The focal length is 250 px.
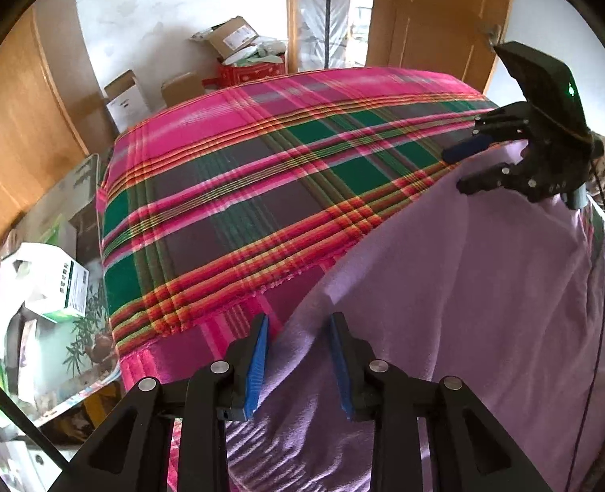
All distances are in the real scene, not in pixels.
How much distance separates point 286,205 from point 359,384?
0.430 feet

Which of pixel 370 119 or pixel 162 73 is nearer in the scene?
pixel 370 119

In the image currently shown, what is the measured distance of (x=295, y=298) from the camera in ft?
0.447

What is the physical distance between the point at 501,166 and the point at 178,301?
0.264 meters

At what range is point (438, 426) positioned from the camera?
51 millimetres

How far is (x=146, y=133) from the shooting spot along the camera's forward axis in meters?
0.238

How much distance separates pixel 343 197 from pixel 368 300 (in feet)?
0.275

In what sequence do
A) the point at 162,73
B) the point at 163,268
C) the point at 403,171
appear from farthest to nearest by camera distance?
the point at 162,73 > the point at 403,171 > the point at 163,268

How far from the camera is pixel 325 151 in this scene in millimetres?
209

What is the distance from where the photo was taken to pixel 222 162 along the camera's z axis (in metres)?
0.200

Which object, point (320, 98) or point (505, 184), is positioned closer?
point (505, 184)

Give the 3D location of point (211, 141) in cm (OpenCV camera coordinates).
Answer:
(-9.0, -10.5, 21.8)

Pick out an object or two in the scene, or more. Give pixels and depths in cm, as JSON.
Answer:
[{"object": "purple garment", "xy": [482, 302], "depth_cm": 12.7}]

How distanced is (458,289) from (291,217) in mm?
122

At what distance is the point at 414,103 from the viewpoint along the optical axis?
292 millimetres

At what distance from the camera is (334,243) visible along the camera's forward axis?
15.7 cm

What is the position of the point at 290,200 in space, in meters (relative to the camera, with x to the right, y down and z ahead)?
(-0.008, -0.033, 0.176)

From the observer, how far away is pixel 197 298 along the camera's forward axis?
0.134m
